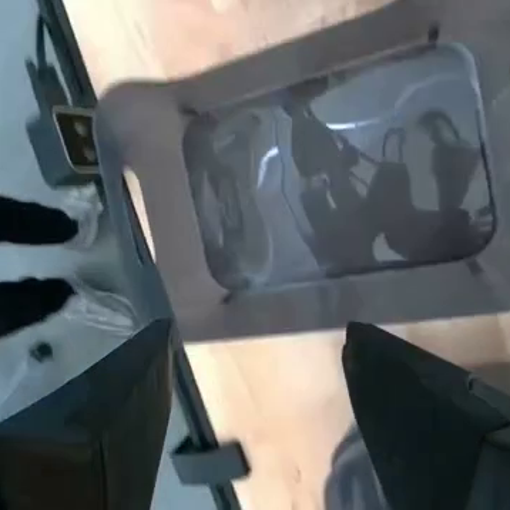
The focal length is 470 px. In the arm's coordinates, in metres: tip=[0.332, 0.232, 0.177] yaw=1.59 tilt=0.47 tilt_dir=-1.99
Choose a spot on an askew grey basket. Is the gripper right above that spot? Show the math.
Askew grey basket: at (399, 230)
Where the gripper would land: (370, 240)
Offset right in the picture ≈ 0.016 m
Offset up in the picture ≈ 0.007 m
Picture right, in the arm's axes = (cos(yaw), sin(yaw)) = (cos(1.59), sin(1.59)) = (-0.019, 1.000)
Picture up, in the arm's axes = (-sin(yaw), cos(yaw)) = (-1.000, -0.019)
Move = offset right × picture right + offset up × picture up = 0.016 × (-0.019, 1.000) + 0.007 × (-1.000, -0.019) = (-0.007, 0.016) m
Goal = tip + move = (0.332, 0.232) + (-0.007, 0.016) = (0.325, 0.248) m
Distance to move = √((-0.007)² + 0.016²) = 0.017 m
Lined up (within 0.02 m)? 0.017 < 0.02, so yes
